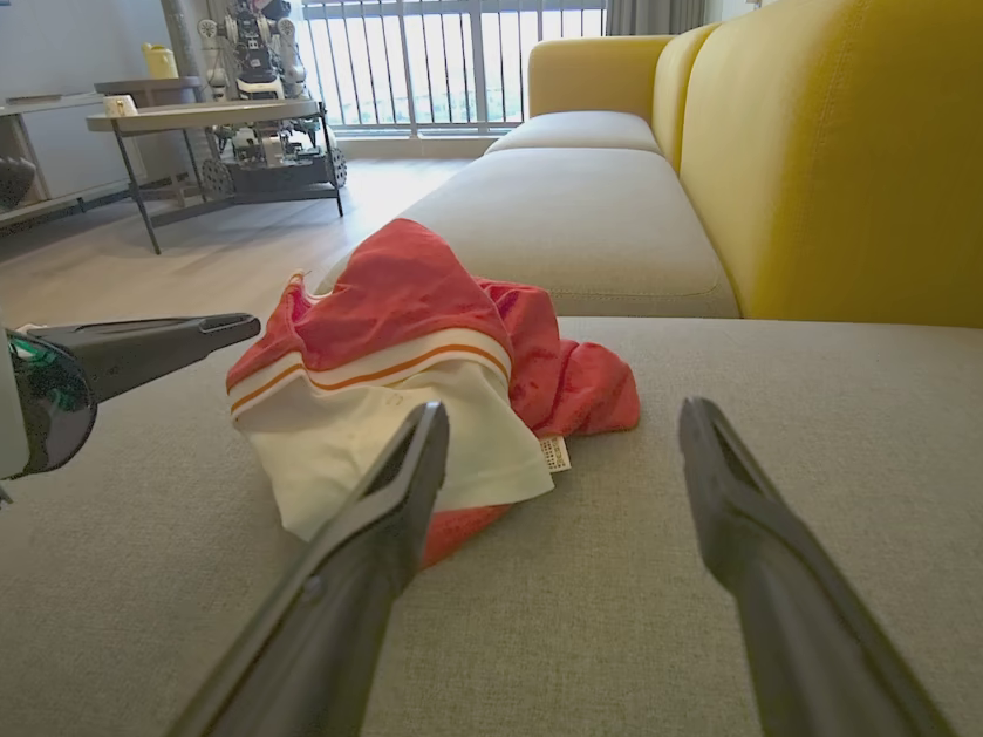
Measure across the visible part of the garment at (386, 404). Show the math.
Physical span ≈ 16.7 cm
Edge pixels: (271, 478), (550, 301)
Span in pixels = √((550 - 271)² + (478 - 301)²) = 330 px
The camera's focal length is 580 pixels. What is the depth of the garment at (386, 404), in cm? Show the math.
Depth = focal length · physical span / span in pixels = 580 · 16.7 / 330 = 29.4 cm
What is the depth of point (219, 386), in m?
0.41
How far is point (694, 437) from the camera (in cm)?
10.0
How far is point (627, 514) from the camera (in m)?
0.29
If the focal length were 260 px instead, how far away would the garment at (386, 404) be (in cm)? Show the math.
Depth = focal length · physical span / span in pixels = 260 · 16.7 / 330 = 13.2 cm
